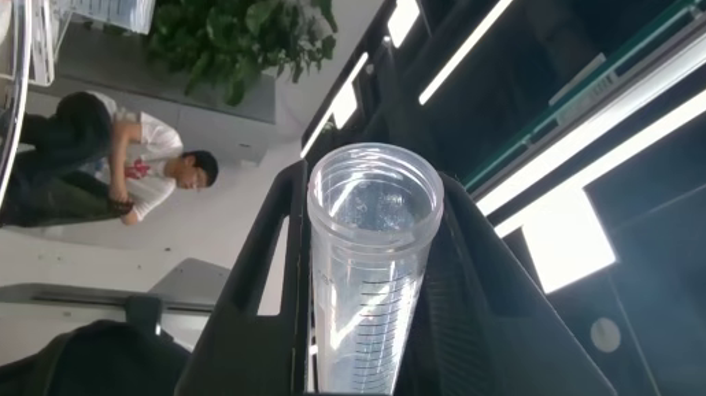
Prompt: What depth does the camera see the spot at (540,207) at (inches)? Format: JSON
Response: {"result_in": 117.4}

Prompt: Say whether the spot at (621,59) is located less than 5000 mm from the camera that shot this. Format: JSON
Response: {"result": true}

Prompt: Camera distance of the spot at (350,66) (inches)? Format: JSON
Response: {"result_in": 153.7}

